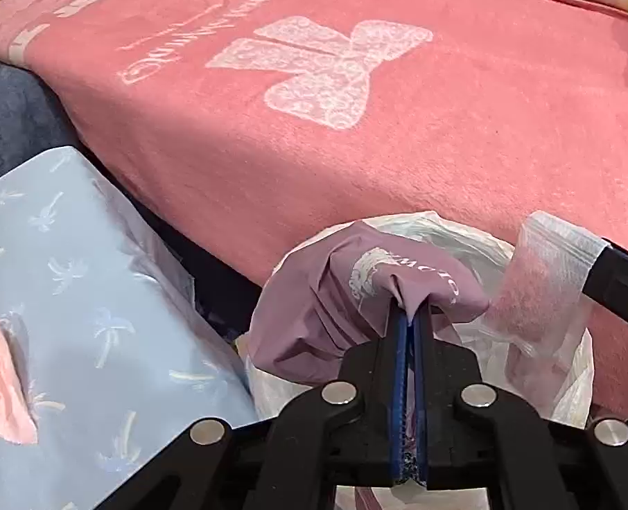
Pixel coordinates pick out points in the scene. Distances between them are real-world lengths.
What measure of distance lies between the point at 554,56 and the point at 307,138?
39.2 centimetres

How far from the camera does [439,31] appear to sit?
1.707 ft

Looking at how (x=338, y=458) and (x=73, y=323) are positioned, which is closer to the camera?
(x=338, y=458)

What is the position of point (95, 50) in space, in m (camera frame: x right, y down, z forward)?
(-0.335, -0.271, 0.509)

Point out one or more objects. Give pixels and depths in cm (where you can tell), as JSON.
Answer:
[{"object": "mauve pouch", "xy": [363, 303], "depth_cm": 13.4}, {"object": "clear plastic bag", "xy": [543, 296]}, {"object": "light blue table", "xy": [93, 303], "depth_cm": 32.6}]

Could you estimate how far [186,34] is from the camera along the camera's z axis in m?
0.52

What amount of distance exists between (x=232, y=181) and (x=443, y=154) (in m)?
0.22

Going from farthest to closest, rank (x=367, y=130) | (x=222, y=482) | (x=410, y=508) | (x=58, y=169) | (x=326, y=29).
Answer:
(x=326, y=29), (x=58, y=169), (x=367, y=130), (x=410, y=508), (x=222, y=482)

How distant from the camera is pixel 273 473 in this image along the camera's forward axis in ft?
0.21

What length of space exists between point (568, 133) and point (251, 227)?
0.37m

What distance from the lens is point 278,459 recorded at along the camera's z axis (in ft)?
0.22

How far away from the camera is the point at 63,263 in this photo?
349mm

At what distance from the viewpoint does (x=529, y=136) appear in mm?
385

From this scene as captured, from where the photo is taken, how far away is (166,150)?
1.572ft

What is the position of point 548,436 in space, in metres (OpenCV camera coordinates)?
(0.039, 0.034, 0.062)

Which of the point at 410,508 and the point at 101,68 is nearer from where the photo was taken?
the point at 410,508

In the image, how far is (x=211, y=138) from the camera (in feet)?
1.38

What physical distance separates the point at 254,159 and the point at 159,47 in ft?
0.82
